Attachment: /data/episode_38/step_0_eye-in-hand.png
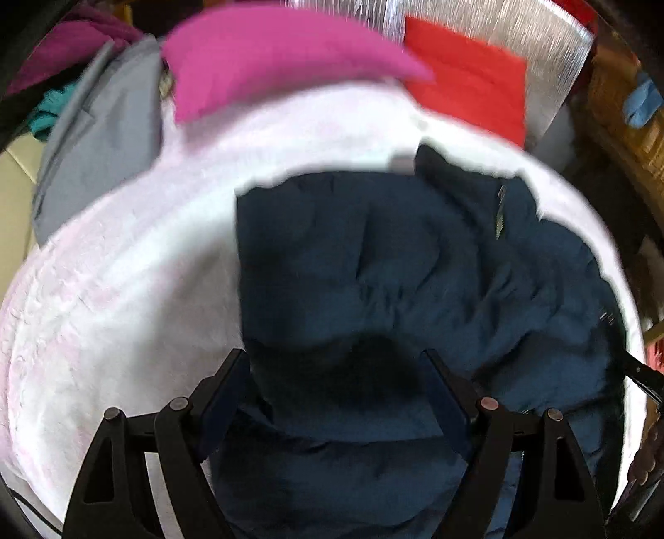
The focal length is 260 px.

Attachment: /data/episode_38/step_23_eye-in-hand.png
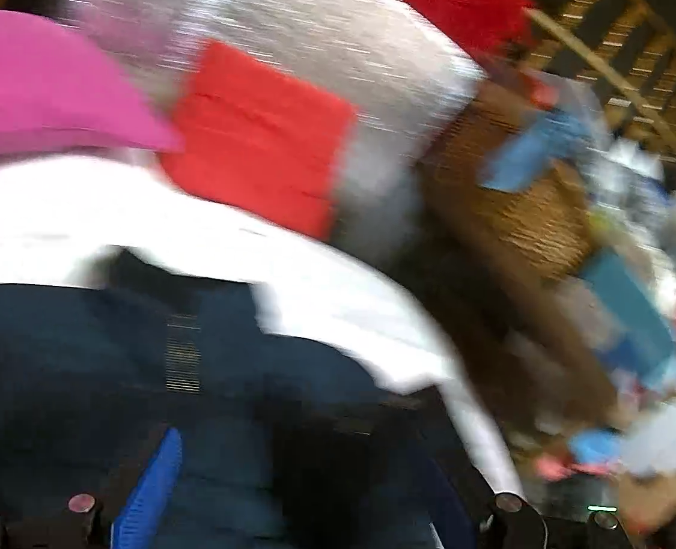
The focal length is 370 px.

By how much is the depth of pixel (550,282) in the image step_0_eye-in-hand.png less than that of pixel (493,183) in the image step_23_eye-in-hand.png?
47.9 centimetres.
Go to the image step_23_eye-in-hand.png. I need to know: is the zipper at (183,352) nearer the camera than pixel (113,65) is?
Yes.
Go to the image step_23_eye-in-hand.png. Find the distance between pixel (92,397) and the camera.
19.1 centimetres.
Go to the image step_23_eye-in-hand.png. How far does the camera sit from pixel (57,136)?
28.8 centimetres.
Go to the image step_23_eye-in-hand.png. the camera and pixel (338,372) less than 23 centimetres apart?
No.
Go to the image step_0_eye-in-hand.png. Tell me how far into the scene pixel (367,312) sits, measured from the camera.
15.1 centimetres.
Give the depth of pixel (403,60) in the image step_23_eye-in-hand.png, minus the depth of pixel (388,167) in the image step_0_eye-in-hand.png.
49.6 centimetres.
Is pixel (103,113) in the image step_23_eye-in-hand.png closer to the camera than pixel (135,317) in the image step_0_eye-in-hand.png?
No.
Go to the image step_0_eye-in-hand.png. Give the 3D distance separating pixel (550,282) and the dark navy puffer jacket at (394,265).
16.0 centimetres.
